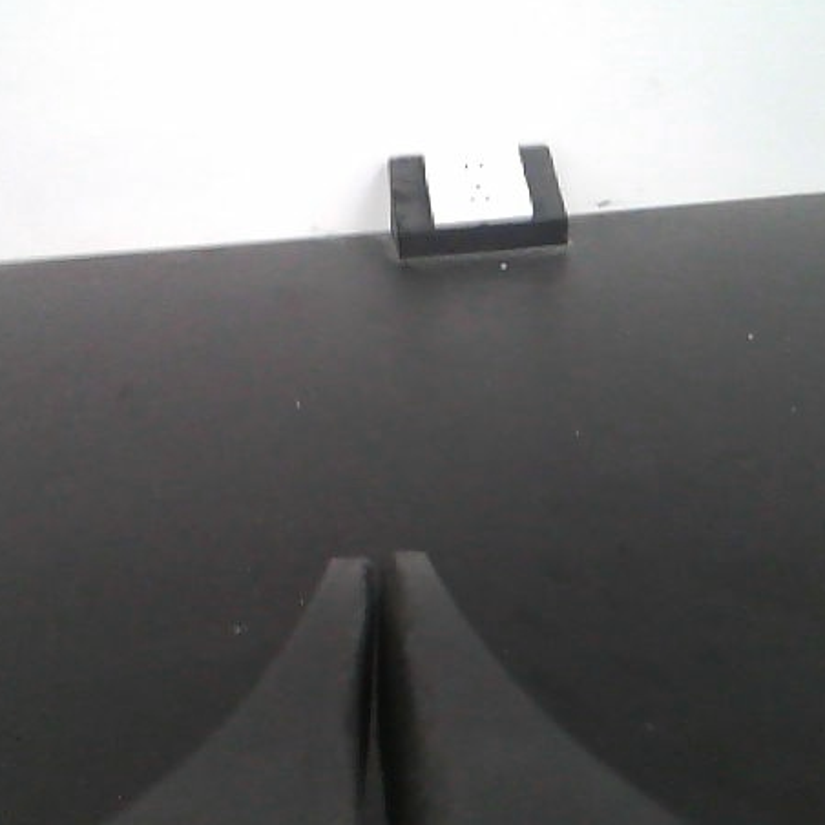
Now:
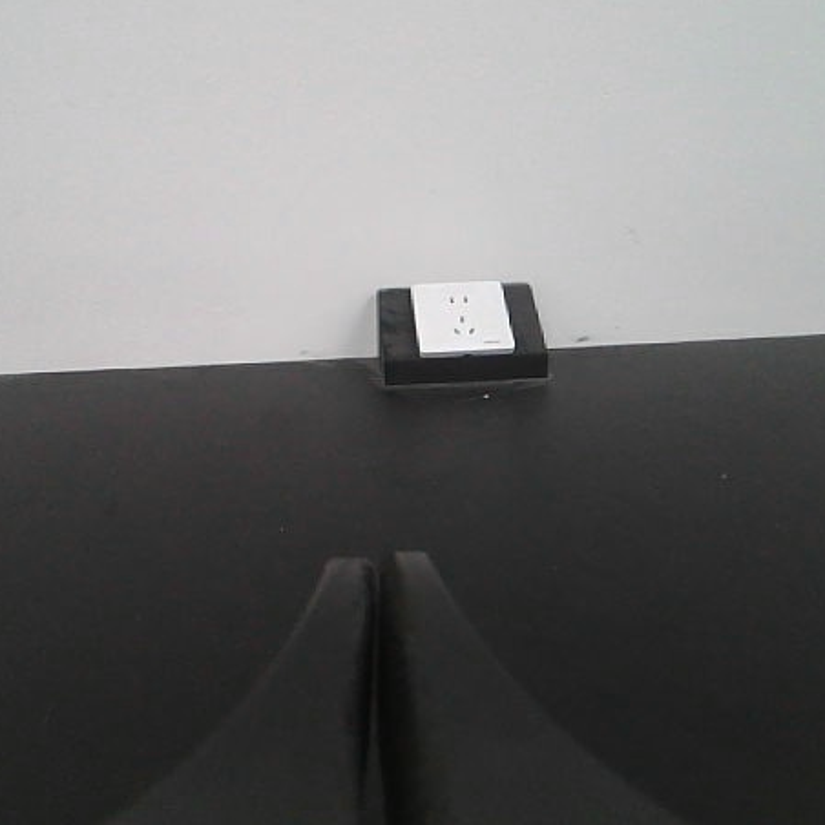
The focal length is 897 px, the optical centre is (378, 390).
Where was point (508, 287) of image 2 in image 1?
[525, 149]
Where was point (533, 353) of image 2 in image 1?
[552, 220]
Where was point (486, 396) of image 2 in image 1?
[503, 267]
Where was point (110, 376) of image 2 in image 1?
[117, 259]
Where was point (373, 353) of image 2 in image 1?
[386, 225]
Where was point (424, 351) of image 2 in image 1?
[438, 222]
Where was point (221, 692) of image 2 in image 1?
[246, 567]
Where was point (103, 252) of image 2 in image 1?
[100, 128]
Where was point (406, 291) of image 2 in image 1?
[418, 158]
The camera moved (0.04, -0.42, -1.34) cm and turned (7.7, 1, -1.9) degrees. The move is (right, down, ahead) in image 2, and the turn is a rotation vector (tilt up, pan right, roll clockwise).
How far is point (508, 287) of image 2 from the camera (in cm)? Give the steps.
In image 1: (525, 149)
Lens distortion: small
With the camera's turn undone = (525, 149) rotated by (-7.7, -1, 1.9) degrees = (511, 279)
Disparity in y = 279 - 287 = -8 px, too small to triangulate
Estimated depth ~ 85.1 cm
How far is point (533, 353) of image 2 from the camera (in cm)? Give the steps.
In image 1: (552, 220)
Lens distortion: small
With the camera's turn undone = (552, 220) rotated by (-7.7, -1, 1.9) degrees = (537, 348)
Disparity in y = 348 - 353 = -5 px, too small to triangulate
Estimated depth ~ 79.6 cm
